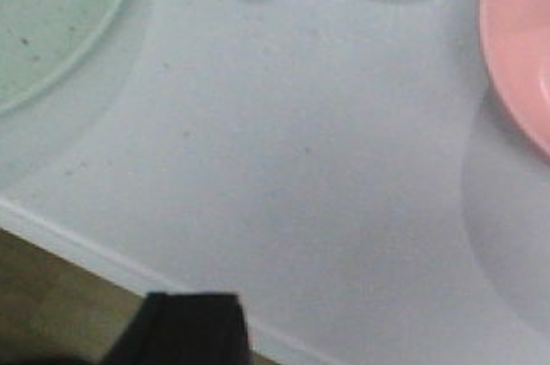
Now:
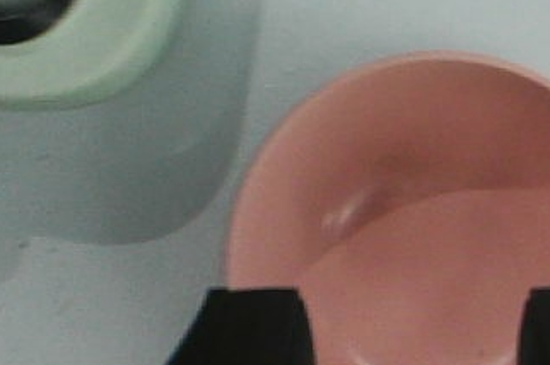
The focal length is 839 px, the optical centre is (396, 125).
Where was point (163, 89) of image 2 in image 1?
out of view
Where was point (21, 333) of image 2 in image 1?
[277, 42]
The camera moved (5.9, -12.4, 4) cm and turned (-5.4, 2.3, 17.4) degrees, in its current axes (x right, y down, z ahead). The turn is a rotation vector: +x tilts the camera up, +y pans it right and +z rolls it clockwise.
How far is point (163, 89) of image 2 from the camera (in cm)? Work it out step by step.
In image 1: out of view, so can't triangulate
Depth by eye ~ 32.6 cm
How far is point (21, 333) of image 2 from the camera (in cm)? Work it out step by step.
In image 1: (277, 42)
Lens distortion: small
Corrected for the turn = (277, 42) rotated by (5.4, -2.3, -17.4) degrees = (209, 7)
Parallax in y = 7 - 333 = -326 px
Pixels from centre = 7 - 125 = -118 px
Depth = (focal length * move down - pixels from centre * move ahead) / parallax = (839 * (-12.4) - (-118) * 4) / (-326) = (-10403.6 - (-472)) / (-326) = -9931.6 / (-326) = 30.5 cm
